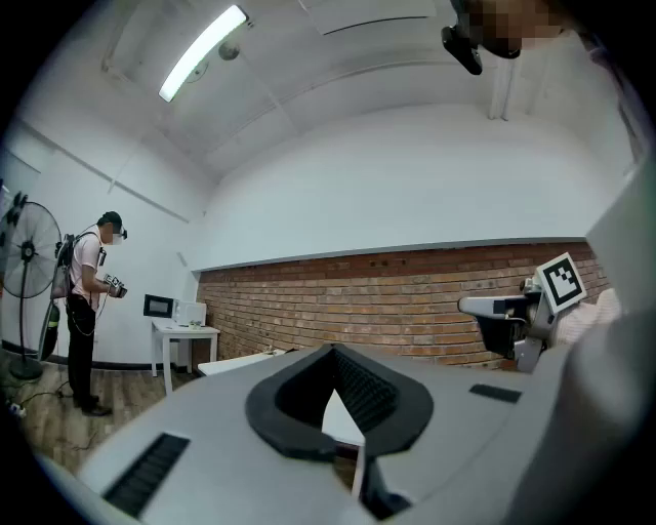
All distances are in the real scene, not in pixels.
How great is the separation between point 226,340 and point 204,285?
0.921 metres

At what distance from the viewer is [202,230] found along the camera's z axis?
1940 millimetres

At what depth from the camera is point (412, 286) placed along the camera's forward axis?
84.7cm

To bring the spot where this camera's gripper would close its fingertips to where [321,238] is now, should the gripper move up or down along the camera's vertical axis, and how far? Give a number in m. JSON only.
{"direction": "up", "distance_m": 0.225}

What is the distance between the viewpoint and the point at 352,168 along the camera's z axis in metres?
1.103

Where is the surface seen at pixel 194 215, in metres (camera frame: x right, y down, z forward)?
(-2.130, -0.756, 1.905)

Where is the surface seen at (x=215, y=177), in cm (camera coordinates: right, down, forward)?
(-208.8, -157.4, 222.7)

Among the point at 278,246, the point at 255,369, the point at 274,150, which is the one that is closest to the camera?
the point at 255,369

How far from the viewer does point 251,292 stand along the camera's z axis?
4.369ft

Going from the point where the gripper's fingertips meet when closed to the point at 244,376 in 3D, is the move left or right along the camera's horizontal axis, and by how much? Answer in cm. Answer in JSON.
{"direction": "left", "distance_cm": 5.3}

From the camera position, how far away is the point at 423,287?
82.1 centimetres

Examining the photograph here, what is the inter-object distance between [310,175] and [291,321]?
1.233m

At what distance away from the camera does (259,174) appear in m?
1.657

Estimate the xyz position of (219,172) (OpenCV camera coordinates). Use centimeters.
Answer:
(-194.1, -160.9, 214.8)

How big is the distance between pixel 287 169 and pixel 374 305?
1.530m

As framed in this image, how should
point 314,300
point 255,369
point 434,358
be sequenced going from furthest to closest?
1. point 314,300
2. point 434,358
3. point 255,369

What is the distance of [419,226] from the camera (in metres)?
0.791

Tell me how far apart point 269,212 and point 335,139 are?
99.1cm

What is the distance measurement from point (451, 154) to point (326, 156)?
104.6cm

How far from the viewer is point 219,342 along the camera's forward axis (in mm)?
1329

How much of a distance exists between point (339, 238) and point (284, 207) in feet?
2.086

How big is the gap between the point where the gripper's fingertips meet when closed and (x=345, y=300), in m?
0.895

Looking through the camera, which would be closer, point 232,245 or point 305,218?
point 305,218

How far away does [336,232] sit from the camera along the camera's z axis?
0.989 meters

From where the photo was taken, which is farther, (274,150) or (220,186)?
(220,186)

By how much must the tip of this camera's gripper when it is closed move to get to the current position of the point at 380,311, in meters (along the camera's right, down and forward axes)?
(0.295, 0.230, 0.769)
